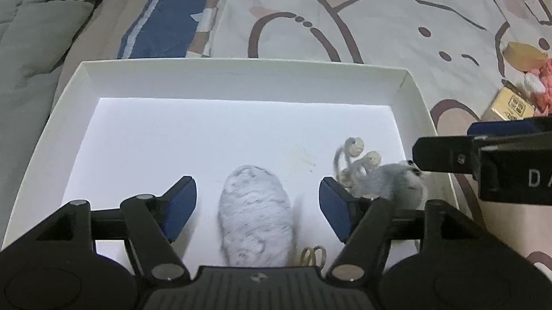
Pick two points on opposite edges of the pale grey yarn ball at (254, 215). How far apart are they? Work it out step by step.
Actual size: about 4.9 cm
Edge pixels: (217, 215), (293, 215)
Apparent size = 293 - 217 = 76 px
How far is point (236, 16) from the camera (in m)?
0.364
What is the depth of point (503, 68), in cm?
31.7
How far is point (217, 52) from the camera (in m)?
0.322
